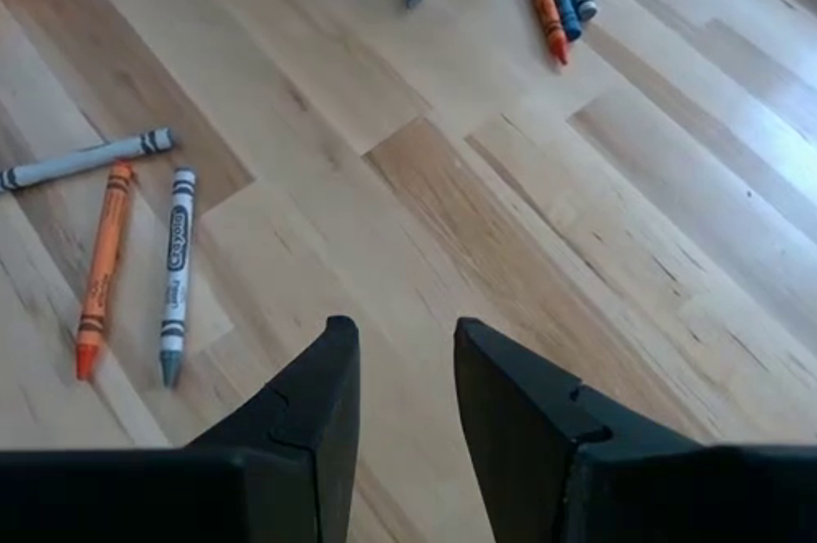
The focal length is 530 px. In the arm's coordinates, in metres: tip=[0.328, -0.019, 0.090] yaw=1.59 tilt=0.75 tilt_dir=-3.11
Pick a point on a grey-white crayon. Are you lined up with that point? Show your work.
Grey-white crayon: at (151, 143)
Where the gripper would land if it went straight down: (392, 397)
Error right in the image ≈ -0.106 m
Error up in the image ≈ 0.107 m
Image right, in the arm's axes = (cos(yaw), sin(yaw)) = (cos(1.59), sin(1.59)) = (-0.019, 1.000)
Image up, in the arm's axes = (-sin(yaw), cos(yaw)) = (-1.000, -0.019)
Move = error right * image right + error up * image up = -0.106 * (-0.019, 1.000) + 0.107 * (-1.000, -0.019) = (-0.105, -0.108) m
Target = tip + move = (0.328, -0.019) + (-0.105, -0.108) = (0.223, -0.127) m
Length of the move = sqrt((-0.105)^2 + (-0.108)^2) = 0.151 m
Lined up (within 0.02 m)? 0.151 >= 0.02, so no
